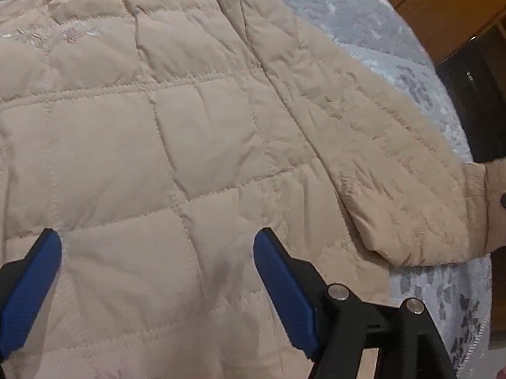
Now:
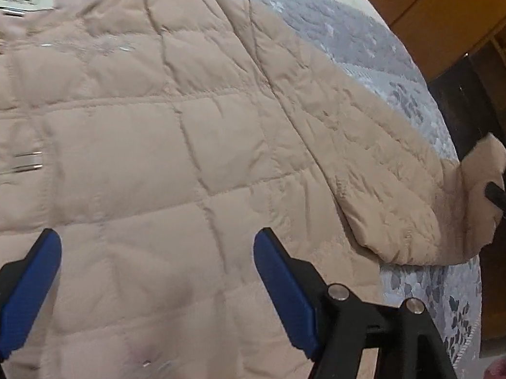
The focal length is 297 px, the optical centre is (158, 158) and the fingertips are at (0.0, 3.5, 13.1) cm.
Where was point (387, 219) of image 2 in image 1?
[397, 218]
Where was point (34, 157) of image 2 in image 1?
out of view
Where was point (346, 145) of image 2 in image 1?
[352, 135]
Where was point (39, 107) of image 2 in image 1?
out of view
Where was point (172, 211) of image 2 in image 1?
[143, 220]
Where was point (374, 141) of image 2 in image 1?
[382, 131]
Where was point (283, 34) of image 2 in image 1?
[278, 11]
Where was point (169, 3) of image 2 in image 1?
out of view
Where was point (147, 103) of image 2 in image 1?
[117, 94]
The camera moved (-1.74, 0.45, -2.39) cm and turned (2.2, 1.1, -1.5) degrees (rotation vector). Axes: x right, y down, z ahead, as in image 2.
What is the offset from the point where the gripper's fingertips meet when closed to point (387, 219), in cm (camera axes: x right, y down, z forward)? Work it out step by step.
Same point in image 1: (397, 218)
Lens distortion: large, but it mostly cancels out here
Without the rotation = (397, 218) rotated by (-2.2, -1.1, 1.5) degrees = (388, 235)
Shift in y = 235 - 219 = 16 px
Pixels from centre = 235 - 158 = 77 px
Depth = (focal length × move down - pixels from centre × move ahead) / shift = (297 × 0.45 - 77 × (-2.39)) / 16 = (133.65 - (-184.03)) / 16 = 317.68 / 16 = 19.9 cm
Right of the camera ≈ 20.0 cm
Down from the camera ≈ 5.4 cm
Offset = (right, down, depth) - fingertips = (20.0, 5.4, 19.9) - (0.0, 3.5, 13.1) = (20.0, 1.9, 6.8) cm
Between the fingers? no
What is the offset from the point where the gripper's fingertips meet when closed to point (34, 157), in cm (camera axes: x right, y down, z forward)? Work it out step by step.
Same point in image 1: out of view, so can't triangulate
Depth by eye ≈ 14.3 cm
Right of the camera ≈ -6.4 cm
Down from the camera ≈ 0.0 cm
Offset = (right, down, depth) - fingertips = (-6.4, 0.0, 14.3) - (0.0, 3.5, 13.1) = (-6.4, -3.5, 1.2) cm
Between the fingers? no
